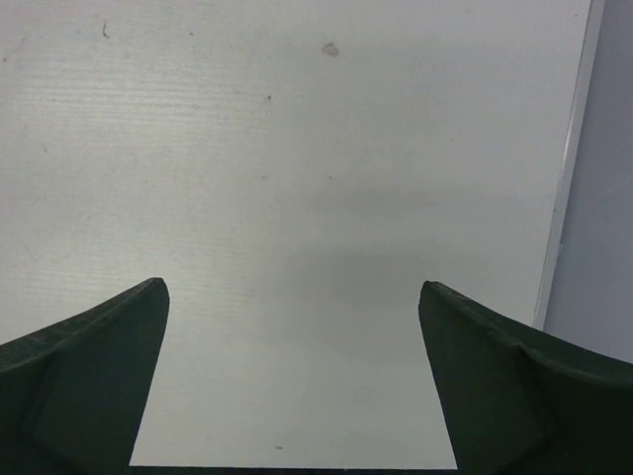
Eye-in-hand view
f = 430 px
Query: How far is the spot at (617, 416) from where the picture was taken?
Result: 5.9 centimetres
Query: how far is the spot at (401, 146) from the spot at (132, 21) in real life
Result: 19.8 centimetres
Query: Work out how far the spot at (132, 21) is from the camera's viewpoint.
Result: 27.0 centimetres
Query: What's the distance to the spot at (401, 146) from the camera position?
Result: 30.7 centimetres
